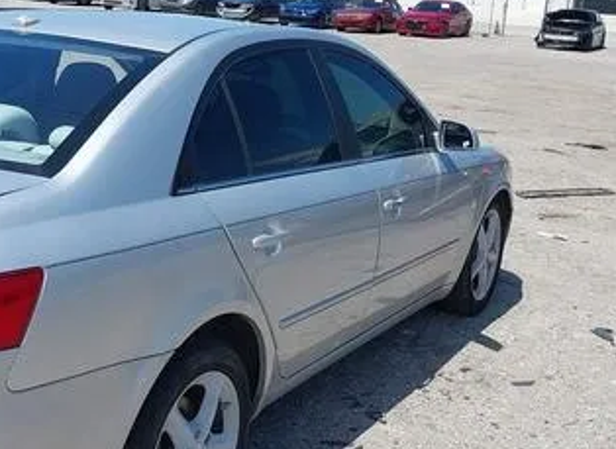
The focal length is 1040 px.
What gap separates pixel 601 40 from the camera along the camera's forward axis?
4168 centimetres

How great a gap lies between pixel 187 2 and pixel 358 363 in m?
35.2

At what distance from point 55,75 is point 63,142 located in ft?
1.50

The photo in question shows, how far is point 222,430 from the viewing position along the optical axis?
3.44 m

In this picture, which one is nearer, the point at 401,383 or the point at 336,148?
the point at 336,148

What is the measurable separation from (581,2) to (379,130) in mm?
59130

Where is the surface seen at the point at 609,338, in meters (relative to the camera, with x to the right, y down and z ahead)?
(1.65, 0.63, 5.93)

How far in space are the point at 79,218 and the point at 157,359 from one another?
480mm

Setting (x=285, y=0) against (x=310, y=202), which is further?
(x=285, y=0)

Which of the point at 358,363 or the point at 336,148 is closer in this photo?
the point at 336,148

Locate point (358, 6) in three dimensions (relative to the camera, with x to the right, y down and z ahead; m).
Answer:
(1.93, -8.54, 41.33)

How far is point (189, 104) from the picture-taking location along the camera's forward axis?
325 cm

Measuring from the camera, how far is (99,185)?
9.18ft

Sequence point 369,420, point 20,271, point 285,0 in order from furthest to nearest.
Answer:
point 285,0 > point 369,420 > point 20,271

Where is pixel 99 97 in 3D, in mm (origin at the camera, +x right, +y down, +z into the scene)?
(-636, -389, 3127)

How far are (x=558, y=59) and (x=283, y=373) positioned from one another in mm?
31955

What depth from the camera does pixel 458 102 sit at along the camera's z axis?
18.0m

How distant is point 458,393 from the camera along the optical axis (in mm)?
4884

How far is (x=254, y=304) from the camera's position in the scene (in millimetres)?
3360

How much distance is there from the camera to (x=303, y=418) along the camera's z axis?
4393 mm

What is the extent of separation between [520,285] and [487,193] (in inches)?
54.5

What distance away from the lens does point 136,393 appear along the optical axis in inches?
112

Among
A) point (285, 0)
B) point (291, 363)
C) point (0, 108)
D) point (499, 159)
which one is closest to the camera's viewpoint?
point (0, 108)
